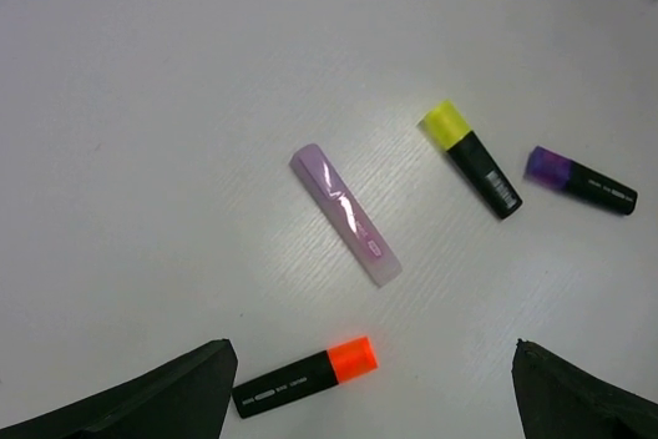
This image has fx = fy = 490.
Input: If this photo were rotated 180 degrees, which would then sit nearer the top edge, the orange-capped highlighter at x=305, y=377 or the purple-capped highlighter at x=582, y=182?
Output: The orange-capped highlighter.
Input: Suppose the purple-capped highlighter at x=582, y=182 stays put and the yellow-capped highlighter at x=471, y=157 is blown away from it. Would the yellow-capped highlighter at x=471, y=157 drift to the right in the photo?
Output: No.
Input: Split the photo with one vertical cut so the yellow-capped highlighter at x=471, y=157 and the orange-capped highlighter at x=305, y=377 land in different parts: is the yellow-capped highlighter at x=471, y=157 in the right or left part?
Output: Right.
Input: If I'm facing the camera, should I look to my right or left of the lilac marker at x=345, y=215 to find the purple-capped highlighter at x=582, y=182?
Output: Left.
